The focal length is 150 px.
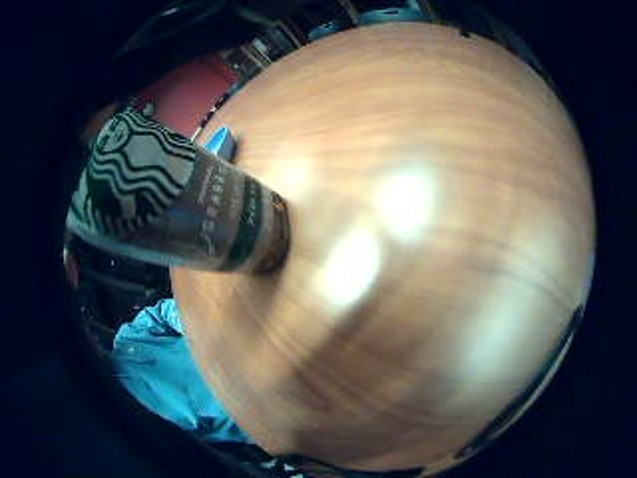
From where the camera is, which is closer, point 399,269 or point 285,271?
point 399,269

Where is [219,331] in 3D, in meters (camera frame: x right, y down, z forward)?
(-0.087, 0.086, 0.094)

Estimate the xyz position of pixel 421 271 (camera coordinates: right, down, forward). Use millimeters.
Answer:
(32, 14, 43)

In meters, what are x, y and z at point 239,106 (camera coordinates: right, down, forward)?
(-0.176, -0.261, 0.229)

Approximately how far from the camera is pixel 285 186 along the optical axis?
0.282 ft

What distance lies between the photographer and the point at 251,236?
0.200ft

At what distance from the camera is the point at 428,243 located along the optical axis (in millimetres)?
43

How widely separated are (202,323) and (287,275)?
0.495ft

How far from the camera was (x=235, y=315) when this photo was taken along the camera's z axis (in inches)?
3.31

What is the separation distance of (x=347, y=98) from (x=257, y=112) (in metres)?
0.145

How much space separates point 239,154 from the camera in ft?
0.475

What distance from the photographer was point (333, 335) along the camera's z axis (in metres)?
0.052

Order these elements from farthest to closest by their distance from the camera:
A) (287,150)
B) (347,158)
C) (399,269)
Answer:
(287,150) > (347,158) > (399,269)

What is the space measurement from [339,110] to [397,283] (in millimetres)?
102

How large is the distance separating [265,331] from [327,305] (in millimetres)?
43

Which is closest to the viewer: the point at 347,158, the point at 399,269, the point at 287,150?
the point at 399,269

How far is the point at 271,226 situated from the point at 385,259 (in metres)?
0.052

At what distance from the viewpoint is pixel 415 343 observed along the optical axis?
3.7 cm

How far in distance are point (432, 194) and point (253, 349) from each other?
121 mm

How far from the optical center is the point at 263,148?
0.116 meters

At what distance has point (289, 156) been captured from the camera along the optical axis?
9.2cm

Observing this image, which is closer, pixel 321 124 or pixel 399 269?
pixel 399 269

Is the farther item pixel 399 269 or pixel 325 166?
pixel 325 166
